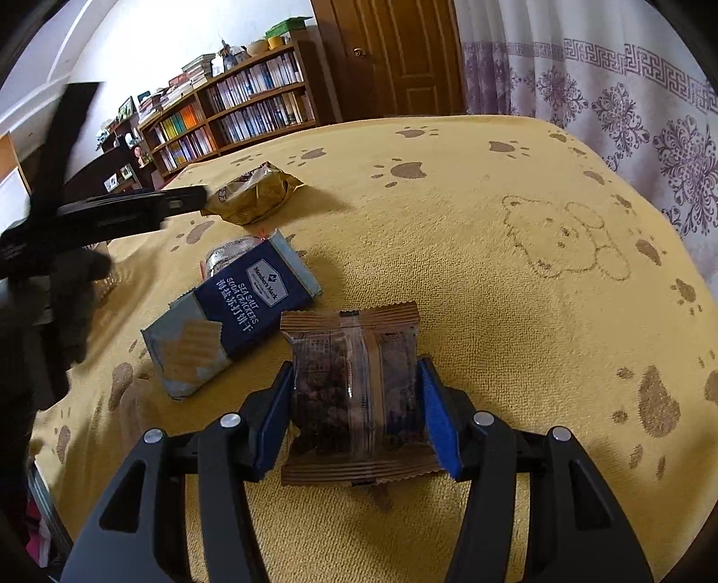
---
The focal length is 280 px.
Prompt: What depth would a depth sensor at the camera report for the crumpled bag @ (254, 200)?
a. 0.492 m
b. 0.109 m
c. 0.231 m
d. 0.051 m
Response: c

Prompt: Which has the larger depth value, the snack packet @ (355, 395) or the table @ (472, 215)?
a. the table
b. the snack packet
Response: a

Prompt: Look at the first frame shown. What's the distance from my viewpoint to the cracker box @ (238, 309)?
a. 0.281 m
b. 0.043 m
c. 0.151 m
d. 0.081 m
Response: c

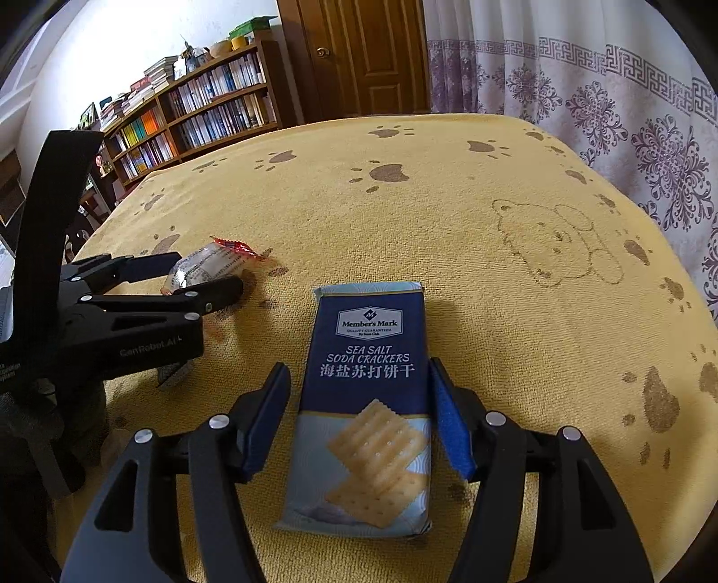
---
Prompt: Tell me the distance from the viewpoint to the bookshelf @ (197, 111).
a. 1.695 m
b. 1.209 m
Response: b

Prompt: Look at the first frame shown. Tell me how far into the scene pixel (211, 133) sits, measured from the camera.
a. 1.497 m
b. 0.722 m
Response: a

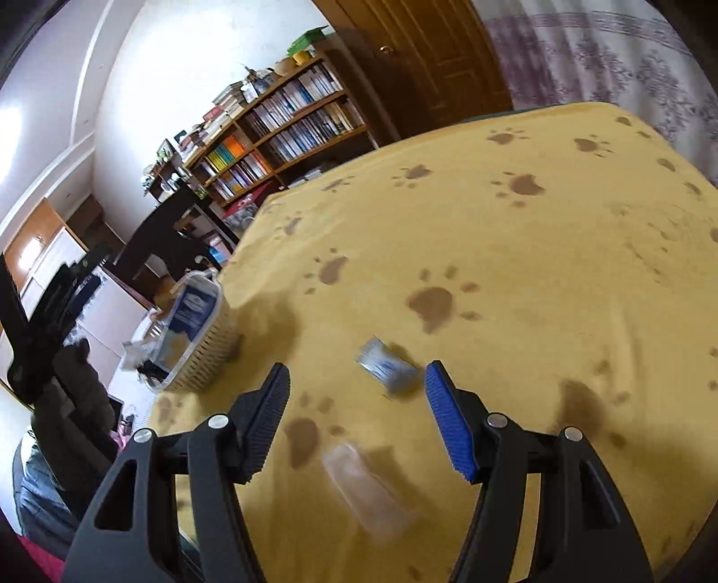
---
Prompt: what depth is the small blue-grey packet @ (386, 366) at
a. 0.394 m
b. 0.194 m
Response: b

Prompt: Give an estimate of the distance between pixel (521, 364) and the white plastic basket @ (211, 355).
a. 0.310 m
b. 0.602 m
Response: a

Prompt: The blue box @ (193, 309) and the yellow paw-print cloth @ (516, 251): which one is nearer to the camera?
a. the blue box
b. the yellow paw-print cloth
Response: b

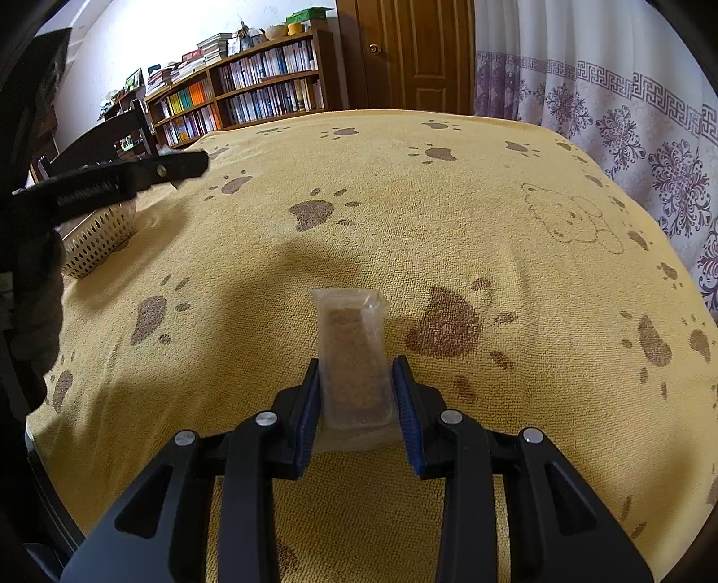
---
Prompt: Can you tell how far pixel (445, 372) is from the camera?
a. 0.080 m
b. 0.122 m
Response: b

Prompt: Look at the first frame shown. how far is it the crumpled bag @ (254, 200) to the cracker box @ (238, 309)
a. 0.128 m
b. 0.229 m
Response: a

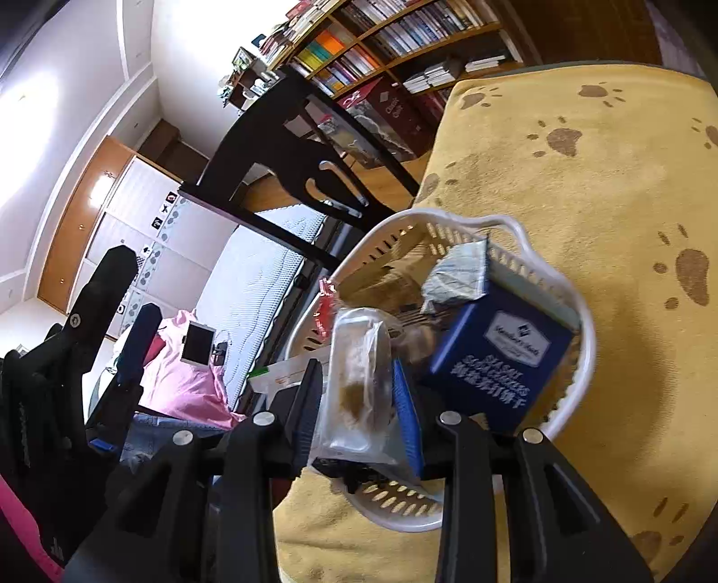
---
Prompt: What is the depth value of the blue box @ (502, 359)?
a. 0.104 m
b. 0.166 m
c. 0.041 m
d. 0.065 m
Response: a

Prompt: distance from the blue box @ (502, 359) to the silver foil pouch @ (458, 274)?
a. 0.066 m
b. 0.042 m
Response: b

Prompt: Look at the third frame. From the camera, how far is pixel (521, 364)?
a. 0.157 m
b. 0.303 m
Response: a

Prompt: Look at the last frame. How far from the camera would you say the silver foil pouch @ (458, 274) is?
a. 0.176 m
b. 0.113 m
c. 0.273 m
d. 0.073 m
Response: b

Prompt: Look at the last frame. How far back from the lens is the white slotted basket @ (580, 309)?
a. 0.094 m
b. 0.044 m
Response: a

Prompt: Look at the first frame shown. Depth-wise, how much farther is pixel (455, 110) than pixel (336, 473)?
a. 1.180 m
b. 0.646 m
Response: a

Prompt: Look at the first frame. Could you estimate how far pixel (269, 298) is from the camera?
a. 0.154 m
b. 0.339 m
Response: a

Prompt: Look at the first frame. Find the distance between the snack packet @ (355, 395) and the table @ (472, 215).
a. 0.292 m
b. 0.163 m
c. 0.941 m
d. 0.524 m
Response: b

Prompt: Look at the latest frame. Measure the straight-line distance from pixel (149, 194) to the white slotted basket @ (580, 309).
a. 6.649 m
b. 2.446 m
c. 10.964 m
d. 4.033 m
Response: d

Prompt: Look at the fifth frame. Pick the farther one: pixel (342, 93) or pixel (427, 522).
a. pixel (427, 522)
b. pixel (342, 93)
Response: b

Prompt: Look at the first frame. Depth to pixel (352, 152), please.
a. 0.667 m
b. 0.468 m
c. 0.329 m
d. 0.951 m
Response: c

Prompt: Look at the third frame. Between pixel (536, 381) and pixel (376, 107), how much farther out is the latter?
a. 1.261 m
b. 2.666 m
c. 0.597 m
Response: a

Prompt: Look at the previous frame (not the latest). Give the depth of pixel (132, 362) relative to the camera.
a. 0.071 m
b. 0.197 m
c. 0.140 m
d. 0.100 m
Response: c

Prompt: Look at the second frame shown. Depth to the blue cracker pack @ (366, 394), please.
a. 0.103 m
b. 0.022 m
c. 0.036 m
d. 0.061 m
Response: a

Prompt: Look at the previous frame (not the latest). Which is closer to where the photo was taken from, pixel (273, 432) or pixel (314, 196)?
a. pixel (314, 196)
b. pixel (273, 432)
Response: b

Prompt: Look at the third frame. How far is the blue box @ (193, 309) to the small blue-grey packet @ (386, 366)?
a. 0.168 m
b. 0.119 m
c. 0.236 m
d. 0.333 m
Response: c

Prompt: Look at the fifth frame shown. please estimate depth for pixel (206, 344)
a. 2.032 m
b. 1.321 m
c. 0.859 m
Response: b

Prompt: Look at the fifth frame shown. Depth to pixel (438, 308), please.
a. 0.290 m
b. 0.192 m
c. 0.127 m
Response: c

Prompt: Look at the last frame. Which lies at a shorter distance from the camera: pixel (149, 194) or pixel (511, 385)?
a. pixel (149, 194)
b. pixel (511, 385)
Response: b

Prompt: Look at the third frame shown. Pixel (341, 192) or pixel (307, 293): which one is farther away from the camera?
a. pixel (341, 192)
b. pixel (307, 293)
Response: a

